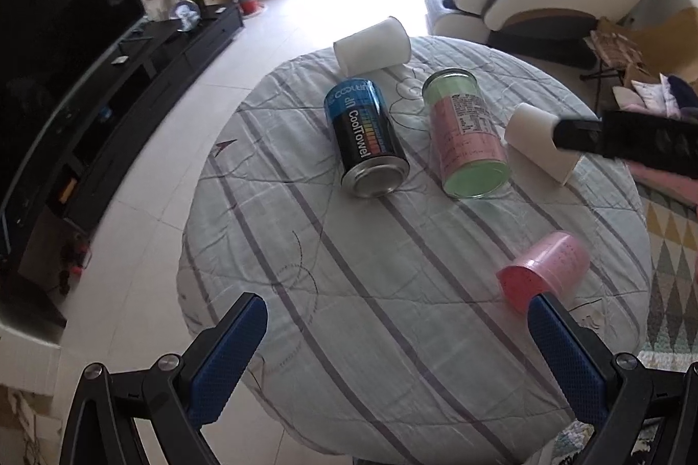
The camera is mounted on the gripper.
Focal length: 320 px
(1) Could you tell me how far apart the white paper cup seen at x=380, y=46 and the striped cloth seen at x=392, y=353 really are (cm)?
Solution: They're about 35.0 centimetres apart.
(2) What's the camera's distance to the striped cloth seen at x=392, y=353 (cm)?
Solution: The camera is 24.0 centimetres from the striped cloth seen at x=392, y=353.
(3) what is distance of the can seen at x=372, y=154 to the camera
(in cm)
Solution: Maybe 26.5 centimetres.
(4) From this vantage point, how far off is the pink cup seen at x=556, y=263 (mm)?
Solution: Estimated at 225 millimetres.
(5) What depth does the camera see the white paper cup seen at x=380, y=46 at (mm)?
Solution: Close to 368 millimetres.
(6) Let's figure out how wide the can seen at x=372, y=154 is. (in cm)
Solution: I'd estimate 5.4 centimetres.
